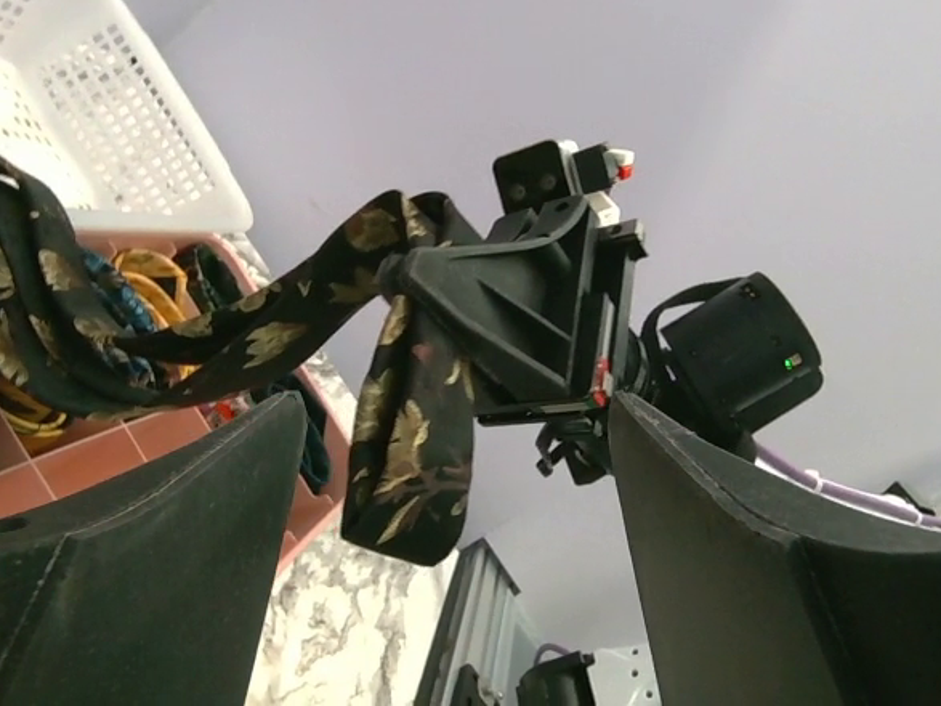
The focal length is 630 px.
Assume the pink tray at <16, 482> stays where it is. Does the gripper need to move right to align with it? Answer: no
To line up with the fabric at <37, 321>, should the gripper sidestep left or right? Answer: left
Should the pink tray at <16, 482> go down or up in the frame in order to reach the fabric at <37, 321>? Answer: up
